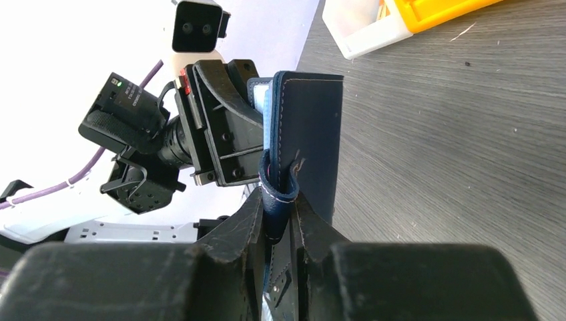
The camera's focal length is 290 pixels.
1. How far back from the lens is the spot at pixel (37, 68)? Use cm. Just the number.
58.4
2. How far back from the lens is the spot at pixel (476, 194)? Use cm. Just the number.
22.5
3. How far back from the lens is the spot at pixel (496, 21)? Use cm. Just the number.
24.0
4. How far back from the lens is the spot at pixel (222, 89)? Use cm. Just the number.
21.0
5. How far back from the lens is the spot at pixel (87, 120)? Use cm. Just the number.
25.4
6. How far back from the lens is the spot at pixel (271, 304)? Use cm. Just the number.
48.9
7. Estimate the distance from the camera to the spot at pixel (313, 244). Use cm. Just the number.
7.7
